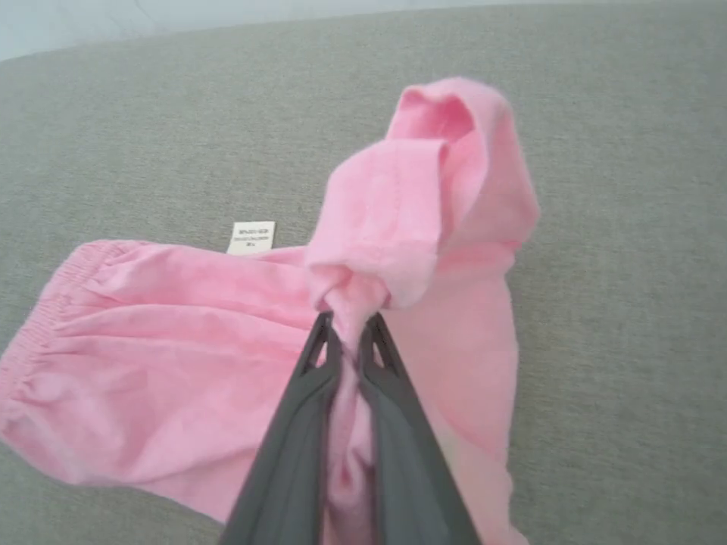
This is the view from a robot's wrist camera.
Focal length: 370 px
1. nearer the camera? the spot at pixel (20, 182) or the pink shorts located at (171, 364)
the pink shorts located at (171, 364)
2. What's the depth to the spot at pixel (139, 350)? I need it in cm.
approx. 15.9 centimeters
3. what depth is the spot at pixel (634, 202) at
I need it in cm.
approx. 20.0 centimeters
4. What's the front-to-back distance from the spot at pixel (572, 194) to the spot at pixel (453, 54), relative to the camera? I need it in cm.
approx. 7.2 centimeters
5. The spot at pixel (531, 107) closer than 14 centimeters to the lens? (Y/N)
N
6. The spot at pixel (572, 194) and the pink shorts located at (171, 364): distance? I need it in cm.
approx. 21.8 centimeters
